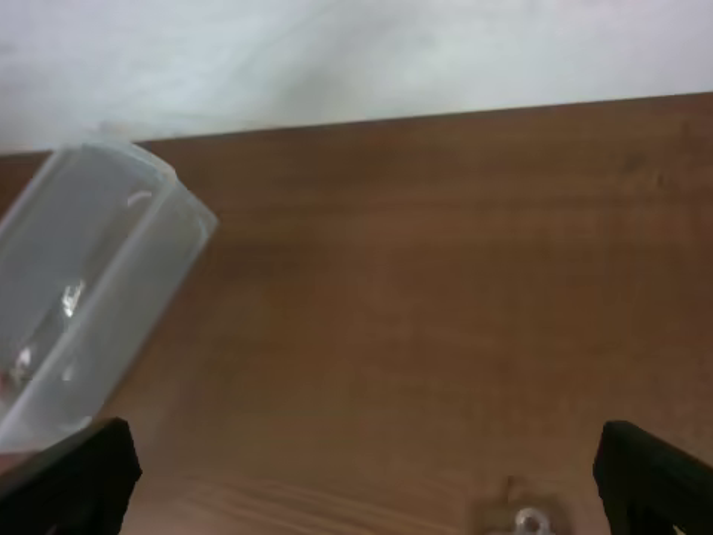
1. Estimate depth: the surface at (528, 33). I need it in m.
0.401 metres
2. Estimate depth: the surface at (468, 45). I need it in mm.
423 millimetres
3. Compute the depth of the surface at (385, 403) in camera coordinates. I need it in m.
0.419 metres
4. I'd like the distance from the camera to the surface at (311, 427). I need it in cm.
43.2 centimetres
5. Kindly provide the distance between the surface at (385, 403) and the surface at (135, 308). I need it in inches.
10.8 inches
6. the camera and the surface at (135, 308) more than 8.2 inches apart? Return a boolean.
True
